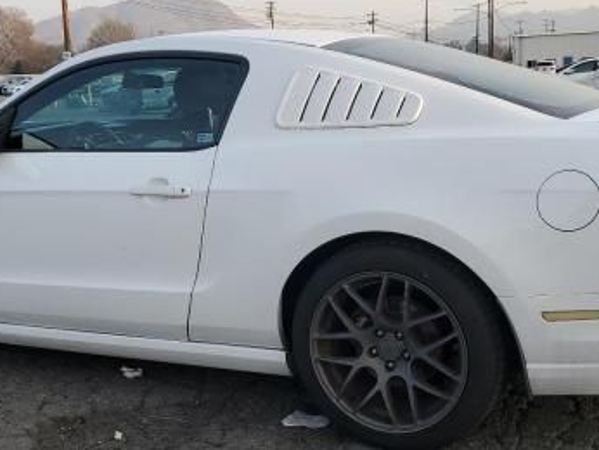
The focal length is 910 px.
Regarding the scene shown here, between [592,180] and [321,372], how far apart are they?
1176 mm

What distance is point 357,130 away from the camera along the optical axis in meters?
3.32

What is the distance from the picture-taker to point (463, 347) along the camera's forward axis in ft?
10.2

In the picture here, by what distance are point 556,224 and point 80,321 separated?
201 centimetres

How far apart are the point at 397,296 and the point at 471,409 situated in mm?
465

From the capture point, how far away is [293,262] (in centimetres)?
334

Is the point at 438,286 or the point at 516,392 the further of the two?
the point at 516,392

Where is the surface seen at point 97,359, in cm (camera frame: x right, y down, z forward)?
(-100, 66, 448)

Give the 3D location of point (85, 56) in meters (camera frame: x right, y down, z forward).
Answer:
(-0.92, -0.73, 3.95)

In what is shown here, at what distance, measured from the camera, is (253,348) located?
3.52 m

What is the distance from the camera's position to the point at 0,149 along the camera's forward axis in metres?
4.00

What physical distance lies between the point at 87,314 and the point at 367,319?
125 cm

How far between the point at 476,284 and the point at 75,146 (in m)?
1.82

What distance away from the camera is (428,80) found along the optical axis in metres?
3.33

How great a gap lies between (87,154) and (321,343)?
1.29 meters

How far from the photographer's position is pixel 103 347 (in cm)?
384

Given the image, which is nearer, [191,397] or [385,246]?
[385,246]

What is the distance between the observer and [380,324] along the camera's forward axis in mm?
3254

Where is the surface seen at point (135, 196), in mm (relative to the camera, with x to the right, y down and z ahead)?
(-649, -113, 3614)

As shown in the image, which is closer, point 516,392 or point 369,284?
point 369,284

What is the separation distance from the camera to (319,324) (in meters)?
3.33
